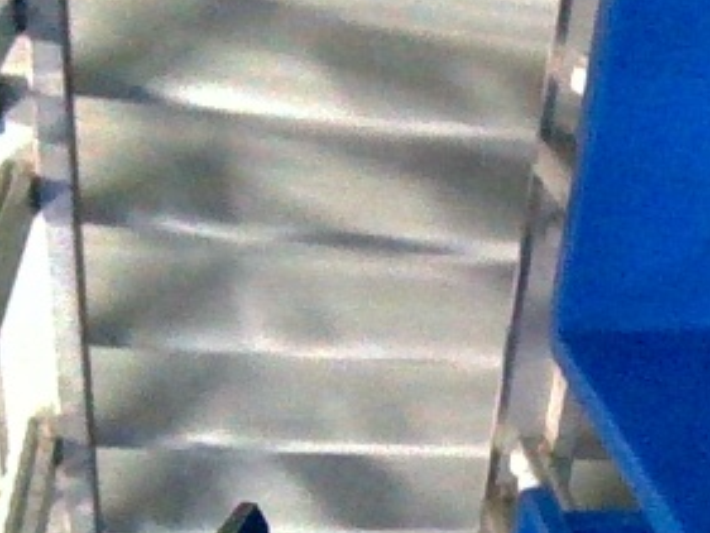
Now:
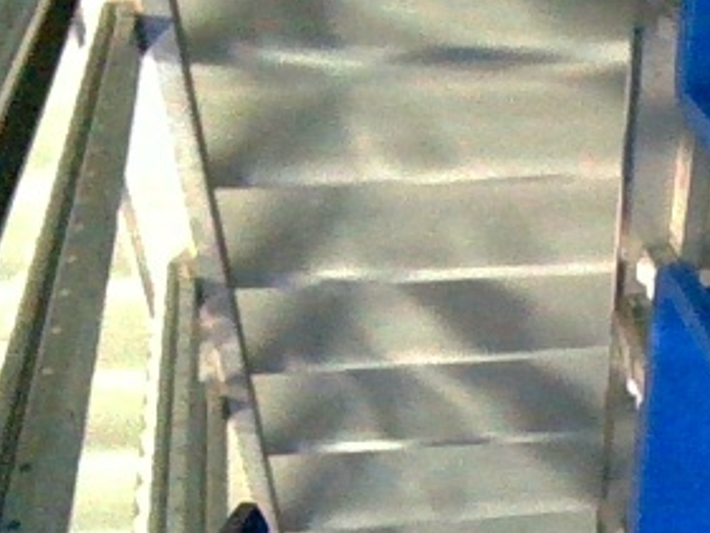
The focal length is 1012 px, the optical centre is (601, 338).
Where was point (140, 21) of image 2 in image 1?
[36, 182]
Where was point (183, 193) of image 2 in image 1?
[55, 352]
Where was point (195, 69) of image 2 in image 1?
[87, 232]
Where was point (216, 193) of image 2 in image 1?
[90, 351]
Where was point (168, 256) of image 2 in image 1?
[29, 412]
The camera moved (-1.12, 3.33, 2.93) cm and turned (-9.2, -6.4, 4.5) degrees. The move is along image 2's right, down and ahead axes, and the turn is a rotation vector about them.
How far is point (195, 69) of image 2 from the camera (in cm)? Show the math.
Same point in image 1: (87, 232)
Lens distortion: small
With the camera's turn undone = (87, 232) rotated by (9.2, 6.4, -4.5) degrees = (198, 109)
Disparity in y = 109 - 69 = 40 px
Pixels from centre = 109 - 338 = -229 px
Depth = (focal length · move down - pixels from centre · move ahead) / disparity = (1012 · 3.33 - (-229) · 2.93) / 40 = (3369.96 - (-670.97)) / 40 = 4040.93 / 40 = 101.0 cm
